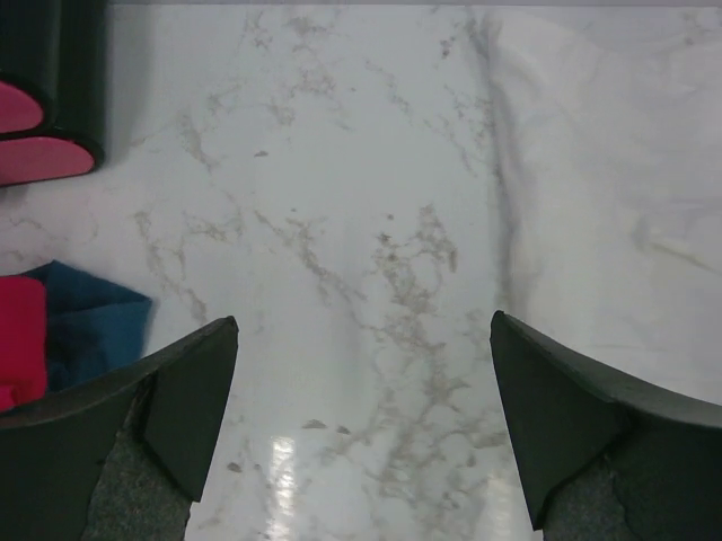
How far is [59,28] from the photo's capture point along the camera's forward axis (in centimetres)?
32.2

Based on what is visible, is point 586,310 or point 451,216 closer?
point 586,310

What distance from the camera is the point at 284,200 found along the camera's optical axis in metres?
0.369

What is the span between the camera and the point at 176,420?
10.3 centimetres

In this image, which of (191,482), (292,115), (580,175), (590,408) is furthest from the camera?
(292,115)

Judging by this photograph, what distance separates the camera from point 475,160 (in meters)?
0.379

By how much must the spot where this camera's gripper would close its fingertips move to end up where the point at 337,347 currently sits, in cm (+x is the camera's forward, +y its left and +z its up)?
(18.3, 2.1, -3.8)

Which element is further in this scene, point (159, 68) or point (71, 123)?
point (159, 68)

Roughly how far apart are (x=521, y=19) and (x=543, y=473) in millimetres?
400

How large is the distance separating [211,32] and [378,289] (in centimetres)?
30.0

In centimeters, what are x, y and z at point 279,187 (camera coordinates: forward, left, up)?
(37.2, 7.4, 7.1)

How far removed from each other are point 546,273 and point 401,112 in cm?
18.9

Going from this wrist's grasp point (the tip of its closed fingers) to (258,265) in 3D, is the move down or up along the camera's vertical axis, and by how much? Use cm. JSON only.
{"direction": "up", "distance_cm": 2.4}

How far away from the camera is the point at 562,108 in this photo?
37.4 cm

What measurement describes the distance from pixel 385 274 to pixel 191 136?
211 mm

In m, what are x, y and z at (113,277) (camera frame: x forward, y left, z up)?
(0.349, 0.201, -0.005)

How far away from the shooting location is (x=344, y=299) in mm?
343

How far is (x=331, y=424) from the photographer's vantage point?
1.037ft

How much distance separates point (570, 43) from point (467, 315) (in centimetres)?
26.2

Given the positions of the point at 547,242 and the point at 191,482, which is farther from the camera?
the point at 547,242

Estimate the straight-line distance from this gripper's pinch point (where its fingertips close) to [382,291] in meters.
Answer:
0.197

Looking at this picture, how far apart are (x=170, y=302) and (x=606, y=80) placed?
1.363ft

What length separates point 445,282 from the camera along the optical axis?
347mm

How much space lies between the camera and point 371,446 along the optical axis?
0.312m

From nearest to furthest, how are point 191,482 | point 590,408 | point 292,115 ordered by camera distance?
point 590,408 → point 191,482 → point 292,115

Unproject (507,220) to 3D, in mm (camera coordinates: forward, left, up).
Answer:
(363, -114, 42)

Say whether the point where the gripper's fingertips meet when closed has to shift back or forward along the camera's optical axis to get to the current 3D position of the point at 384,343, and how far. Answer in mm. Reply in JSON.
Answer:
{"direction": "forward", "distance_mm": 184}
